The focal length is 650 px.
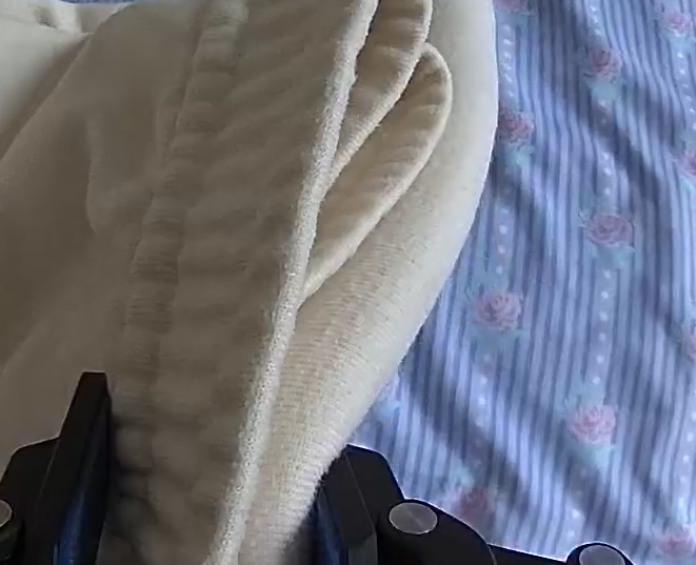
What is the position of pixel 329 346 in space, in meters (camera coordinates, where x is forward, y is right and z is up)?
(0.095, -0.003, -0.009)

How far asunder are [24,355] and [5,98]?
3.10 inches

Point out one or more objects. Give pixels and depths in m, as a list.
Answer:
- pants (252, 168): 0.093 m

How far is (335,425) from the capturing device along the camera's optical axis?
92 mm

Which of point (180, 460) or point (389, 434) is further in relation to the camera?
point (389, 434)

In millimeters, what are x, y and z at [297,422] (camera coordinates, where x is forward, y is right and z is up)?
(89, -7, -19)

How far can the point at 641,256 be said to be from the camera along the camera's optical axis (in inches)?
10.81

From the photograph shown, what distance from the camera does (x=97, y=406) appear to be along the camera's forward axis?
0.298 feet

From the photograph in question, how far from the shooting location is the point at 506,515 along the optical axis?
25.7 centimetres

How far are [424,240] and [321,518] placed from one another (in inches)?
1.97

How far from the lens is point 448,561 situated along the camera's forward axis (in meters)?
0.07

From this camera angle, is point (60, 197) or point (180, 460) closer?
point (180, 460)

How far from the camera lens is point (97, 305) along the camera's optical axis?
0.418 ft

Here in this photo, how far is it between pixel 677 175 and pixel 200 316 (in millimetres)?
270

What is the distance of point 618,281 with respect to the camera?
273 millimetres

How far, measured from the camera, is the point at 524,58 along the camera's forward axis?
0.31m

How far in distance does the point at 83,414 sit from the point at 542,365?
21.9cm
